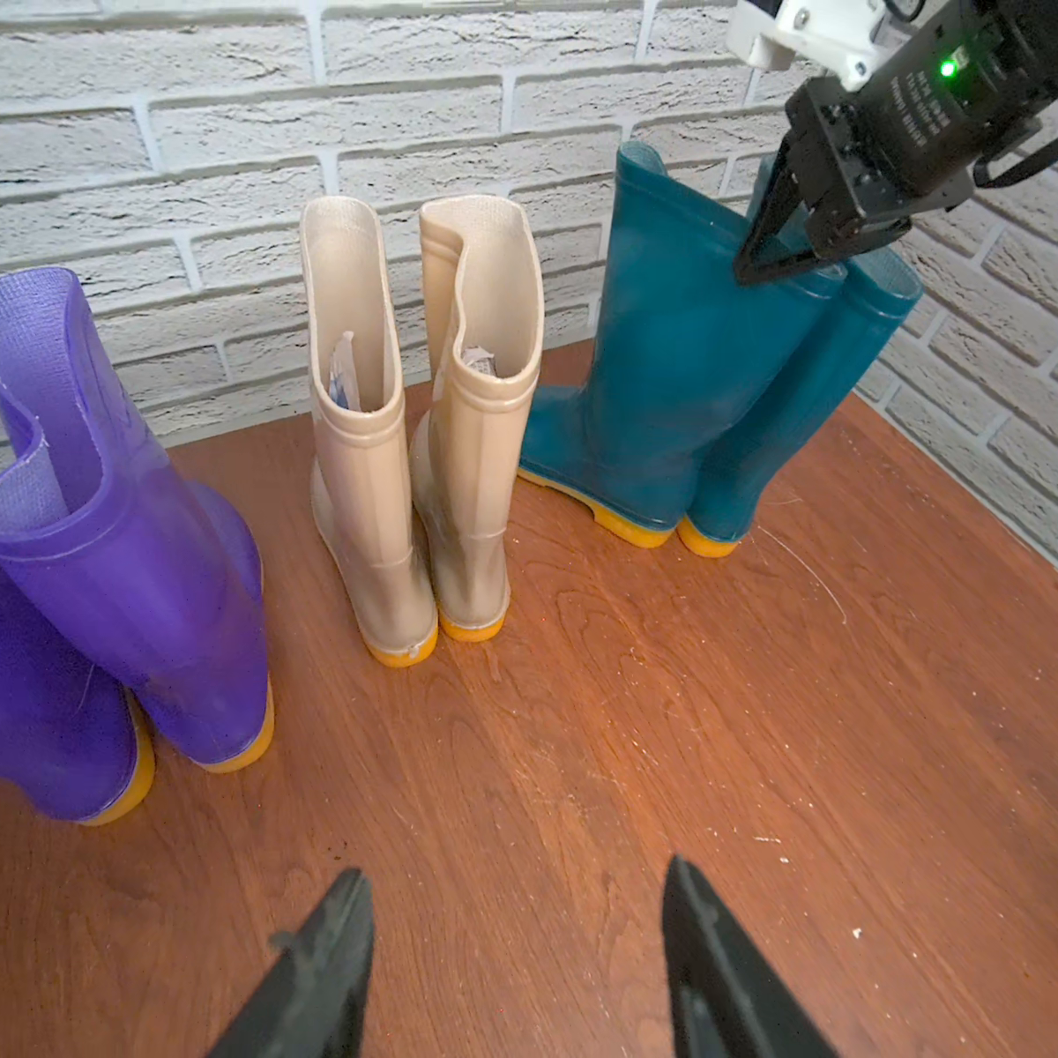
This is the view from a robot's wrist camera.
From the camera's view, the space between the beige boot located at (361, 487) and the purple boot located at (126, 548) lies on which side of the purple boot located at (126, 548), left or right?
A) left B) right
B
If the box drawn around the beige boot located at (361, 487) is expanded until it covers the purple boot located at (126, 548) too, which vertical edge of the box stays where it was, the left or right one?
A) right B) left
A
